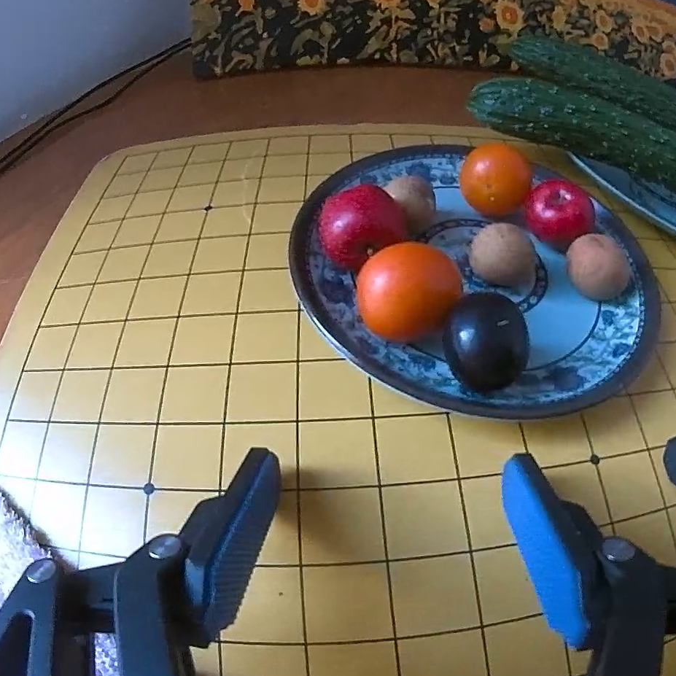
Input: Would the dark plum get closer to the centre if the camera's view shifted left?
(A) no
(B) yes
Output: A
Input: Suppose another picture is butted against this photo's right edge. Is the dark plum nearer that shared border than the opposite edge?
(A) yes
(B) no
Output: A
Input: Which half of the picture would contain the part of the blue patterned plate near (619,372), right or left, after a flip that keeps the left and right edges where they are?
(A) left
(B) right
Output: B
